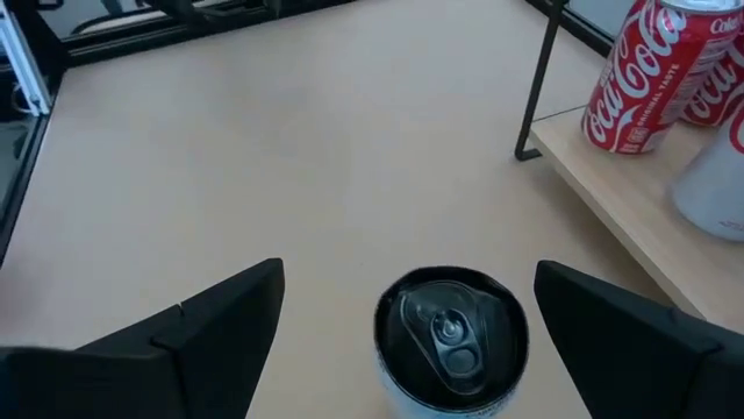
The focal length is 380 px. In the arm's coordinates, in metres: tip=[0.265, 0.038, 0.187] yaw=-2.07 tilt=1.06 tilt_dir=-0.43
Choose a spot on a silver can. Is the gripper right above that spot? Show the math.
Silver can: pixel (709, 186)
Spot straight below the gripper: (414, 324)
Offset right in the picture ≈ 0.207 m
Offset up in the picture ≈ 0.123 m
Picture right, in the arm's axes = (cos(yaw), sin(yaw)) = (cos(-2.07), sin(-2.07)) = (-0.479, -0.878)
Picture up, in the arm's axes = (-sin(yaw), cos(yaw)) = (0.878, -0.479)
Move = offset right · picture right + offset up · picture up = 0.207 · (-0.479, -0.878) + 0.123 · (0.878, -0.479) = (0.009, -0.241) m
Goal = tip + move = (0.265, 0.038) + (0.009, -0.241) = (0.274, -0.203) m
Distance to move = √(0.009² + (-0.241)²) = 0.241 m
Lined up (within 0.02 m)? 0.241 ≥ 0.02, so no
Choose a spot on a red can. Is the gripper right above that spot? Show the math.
Red can: pixel (678, 34)
Spot straight below the gripper: (414, 324)
Offset right in the picture ≈ 0.181 m
Offset up in the picture ≈ 0.188 m
Picture right, in the arm's axes = (cos(yaw), sin(yaw)) = (cos(-2.07), sin(-2.07)) = (-0.479, -0.878)
Picture up, in the arm's axes = (-sin(yaw), cos(yaw)) = (0.878, -0.479)
Move = offset right · picture right + offset up · picture up = 0.181 · (-0.479, -0.878) + 0.188 · (0.878, -0.479) = (0.078, -0.249) m
Goal = tip + move = (0.265, 0.038) + (0.078, -0.249) = (0.343, -0.211) m
Distance to move = √(0.078² + (-0.249)²) = 0.261 m
Lined up (within 0.02 m)? 0.261 ≥ 0.02, so no
